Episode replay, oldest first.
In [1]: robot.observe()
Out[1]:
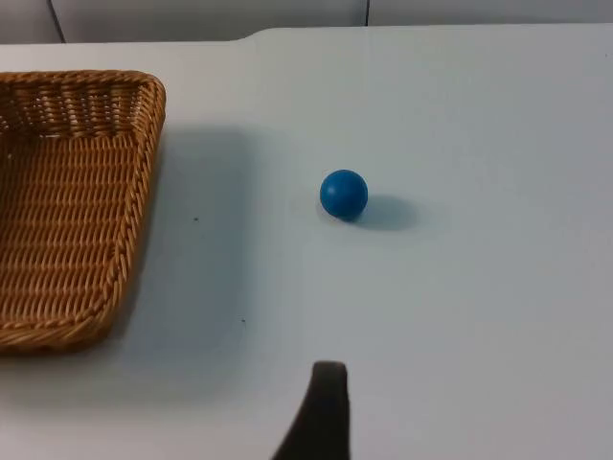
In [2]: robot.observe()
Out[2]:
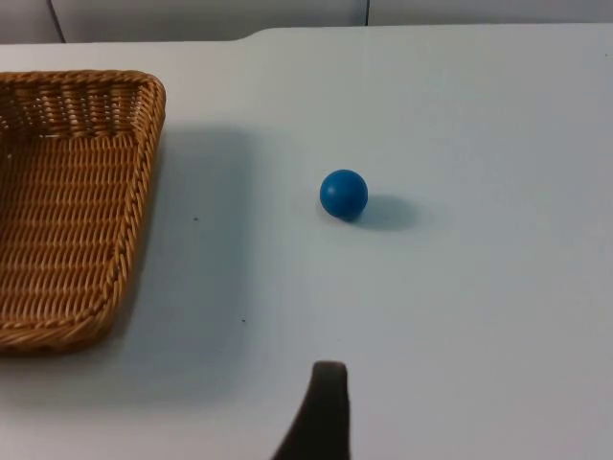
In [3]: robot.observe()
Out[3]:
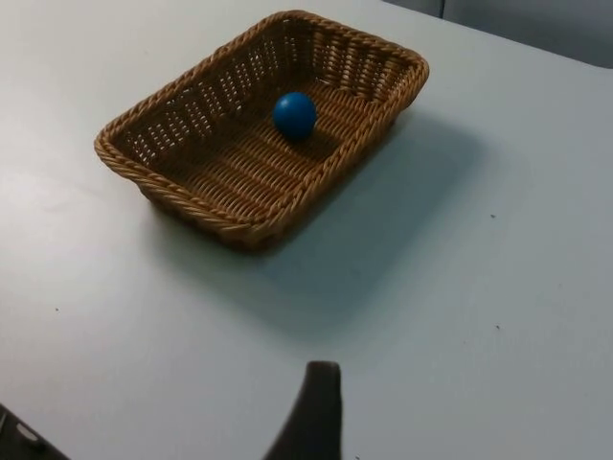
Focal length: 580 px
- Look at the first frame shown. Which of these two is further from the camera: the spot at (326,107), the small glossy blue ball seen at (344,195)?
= spot at (326,107)
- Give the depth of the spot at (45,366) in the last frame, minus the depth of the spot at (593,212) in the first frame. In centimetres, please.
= -9.6
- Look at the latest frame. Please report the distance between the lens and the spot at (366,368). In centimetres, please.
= 43.1
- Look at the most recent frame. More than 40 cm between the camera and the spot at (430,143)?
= Yes
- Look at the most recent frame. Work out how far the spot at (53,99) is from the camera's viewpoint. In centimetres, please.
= 65.2
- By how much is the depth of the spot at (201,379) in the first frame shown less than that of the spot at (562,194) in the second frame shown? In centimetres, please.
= 11.9
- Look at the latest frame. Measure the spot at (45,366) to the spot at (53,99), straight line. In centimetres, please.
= 34.5
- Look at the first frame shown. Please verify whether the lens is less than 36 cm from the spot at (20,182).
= No
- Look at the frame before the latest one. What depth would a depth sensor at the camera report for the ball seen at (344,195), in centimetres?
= 49.7
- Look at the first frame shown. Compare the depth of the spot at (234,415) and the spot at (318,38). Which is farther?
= spot at (318,38)
